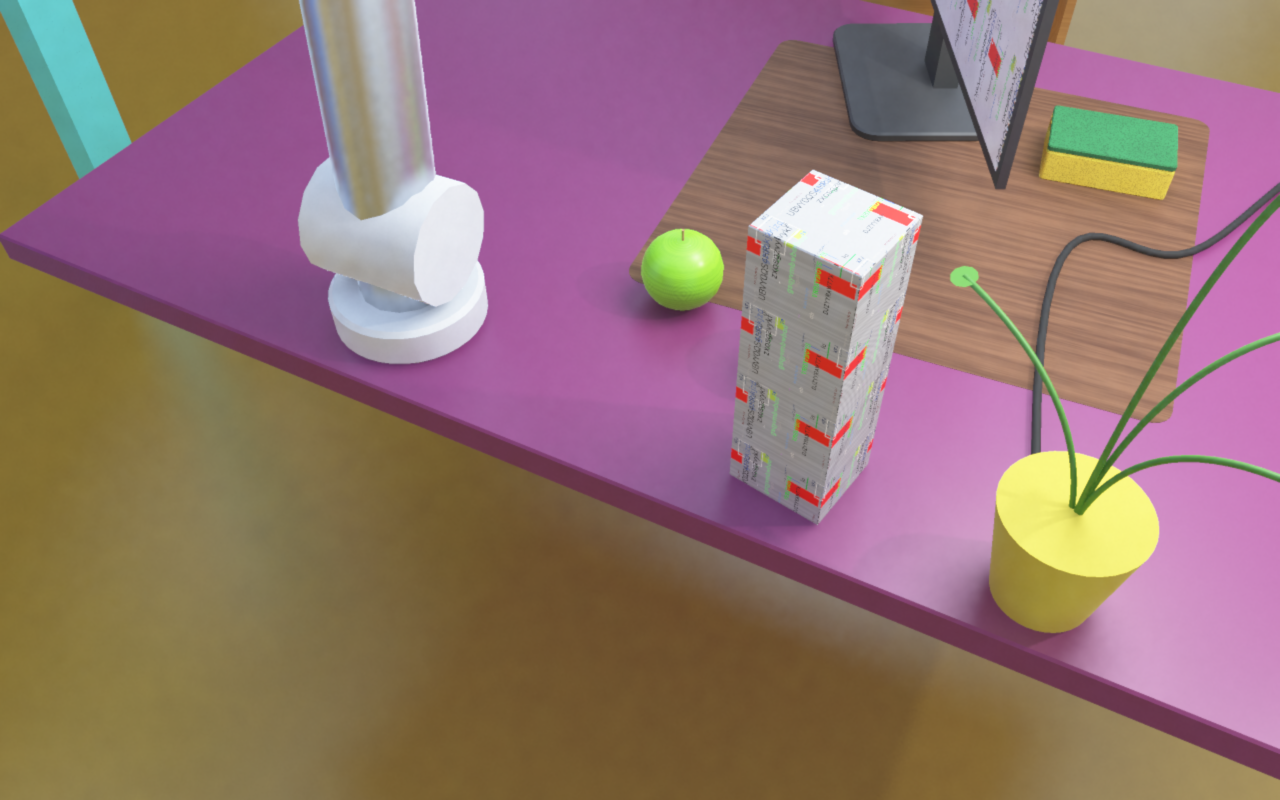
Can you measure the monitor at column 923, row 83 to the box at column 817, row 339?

The distance is about 59 cm.

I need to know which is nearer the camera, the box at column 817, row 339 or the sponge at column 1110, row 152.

The box, it seems.

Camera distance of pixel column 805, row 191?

It's 64 cm away.

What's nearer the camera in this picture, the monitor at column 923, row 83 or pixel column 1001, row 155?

The closer one is pixel column 1001, row 155.

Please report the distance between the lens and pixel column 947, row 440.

Estimated at 80 cm.

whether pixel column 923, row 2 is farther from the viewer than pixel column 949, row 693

yes

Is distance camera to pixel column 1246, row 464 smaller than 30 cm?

no

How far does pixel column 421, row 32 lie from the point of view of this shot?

About 123 cm.

